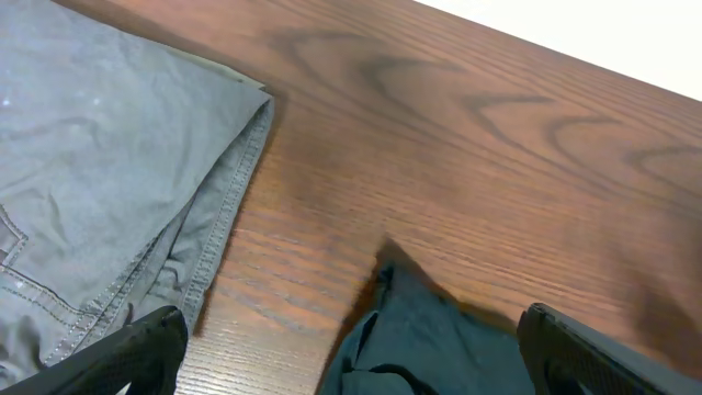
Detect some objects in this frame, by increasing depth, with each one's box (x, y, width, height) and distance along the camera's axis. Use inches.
1. gray denim garment: [0, 0, 273, 388]; 9.1 in
2. dark green cloth: [319, 262, 215, 133]; 11.8 in

